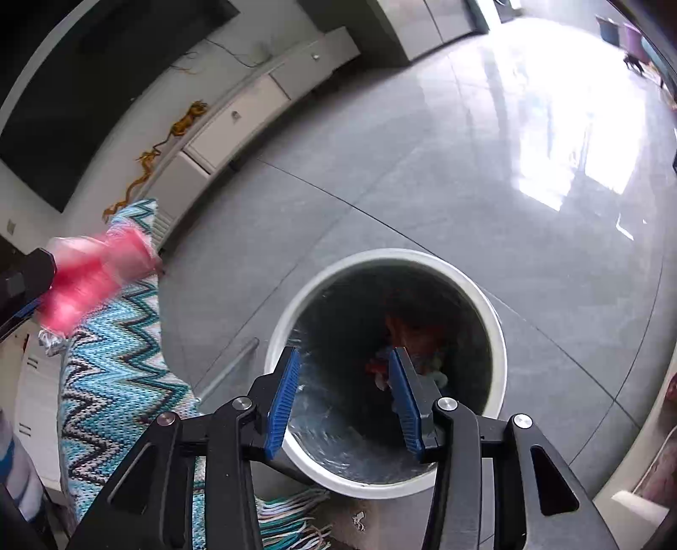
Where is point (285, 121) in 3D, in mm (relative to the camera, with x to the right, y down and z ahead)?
(-353, -1014, 1334)

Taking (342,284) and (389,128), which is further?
(389,128)

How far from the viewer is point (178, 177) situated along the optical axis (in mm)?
1057

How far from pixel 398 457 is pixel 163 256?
62.70 inches

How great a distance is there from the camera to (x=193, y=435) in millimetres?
61

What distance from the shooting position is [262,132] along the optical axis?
52.33 inches

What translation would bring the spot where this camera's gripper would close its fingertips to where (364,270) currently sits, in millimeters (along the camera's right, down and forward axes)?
(22, -56, 156)

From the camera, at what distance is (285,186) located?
0.95 m

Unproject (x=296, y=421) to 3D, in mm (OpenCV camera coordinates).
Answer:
(-52, 148, 261)

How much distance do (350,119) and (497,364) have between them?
1145mm

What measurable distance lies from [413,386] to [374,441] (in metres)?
0.28

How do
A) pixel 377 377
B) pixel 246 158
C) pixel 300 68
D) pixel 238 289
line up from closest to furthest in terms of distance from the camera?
pixel 377 377
pixel 238 289
pixel 300 68
pixel 246 158

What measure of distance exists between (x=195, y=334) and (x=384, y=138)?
97.1cm

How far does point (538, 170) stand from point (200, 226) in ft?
4.82

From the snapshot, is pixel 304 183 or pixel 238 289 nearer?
pixel 238 289

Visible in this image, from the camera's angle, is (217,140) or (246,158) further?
(246,158)

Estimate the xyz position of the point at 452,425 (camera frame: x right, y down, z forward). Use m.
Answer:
(0.032, 0.041, 0.065)

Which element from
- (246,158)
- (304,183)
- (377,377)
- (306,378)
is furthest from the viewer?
(246,158)

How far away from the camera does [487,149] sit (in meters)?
0.58

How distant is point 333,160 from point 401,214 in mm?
418

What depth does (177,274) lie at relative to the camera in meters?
1.13

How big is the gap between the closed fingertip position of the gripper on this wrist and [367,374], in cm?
27.7

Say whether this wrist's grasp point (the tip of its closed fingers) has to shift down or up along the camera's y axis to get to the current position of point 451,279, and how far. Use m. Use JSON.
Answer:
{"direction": "up", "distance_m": 0.044}

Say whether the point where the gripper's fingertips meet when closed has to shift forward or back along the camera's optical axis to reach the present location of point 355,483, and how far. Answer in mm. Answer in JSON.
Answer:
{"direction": "forward", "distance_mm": 57}

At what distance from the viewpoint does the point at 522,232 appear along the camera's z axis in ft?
1.48

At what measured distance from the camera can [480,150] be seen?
590 mm

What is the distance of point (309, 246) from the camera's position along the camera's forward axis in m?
0.73
